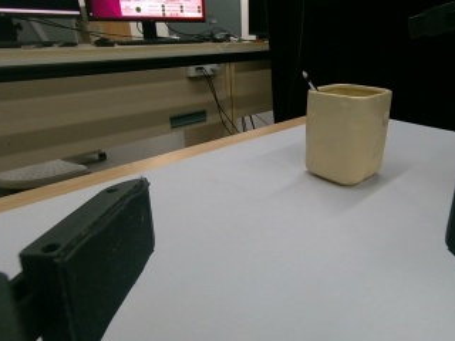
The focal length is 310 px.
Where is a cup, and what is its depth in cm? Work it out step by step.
Pixel: (349, 131)
Edges: (305, 126), (386, 138)
Span in the image = √((386 - 305)² + (138 - 126)²) = 82 px
True span ≈ 9.9 cm
Distance from the camera = focal length · true span / span in the image = 310 · 9.9 / 82 = 37.4 cm
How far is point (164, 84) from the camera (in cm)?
146.6
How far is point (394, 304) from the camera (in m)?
0.214
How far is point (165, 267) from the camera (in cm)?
25.1
